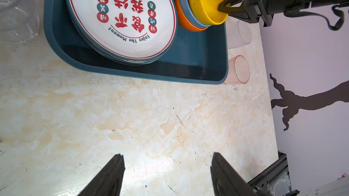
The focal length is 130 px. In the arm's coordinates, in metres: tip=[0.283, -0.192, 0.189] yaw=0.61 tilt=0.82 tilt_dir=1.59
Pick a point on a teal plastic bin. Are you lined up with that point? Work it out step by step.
Teal plastic bin: at (180, 70)
Where the gripper would land if it went straight down: (114, 132)
Gap right in the image ≈ 0.149 m
Gap up in the image ≈ 0.133 m
Image right, in the arm's axes = (cos(yaw), sin(yaw)) = (cos(0.61), sin(0.61)) = (0.820, 0.573)
Image up, in the arm's axes = (-sin(yaw), cos(yaw)) = (-0.573, 0.820)
Move = gap right × image right + gap up × image up = 0.149 × (0.820, 0.573) + 0.133 × (-0.573, 0.820) = (0.046, 0.194) m
New position = tip + move = (0.283, -0.192) + (0.046, 0.194) = (0.329, 0.002) m
Length of the move = √(0.046² + 0.194²) = 0.199 m
Lined up (within 0.02 m)? 0.199 ≥ 0.02, so no
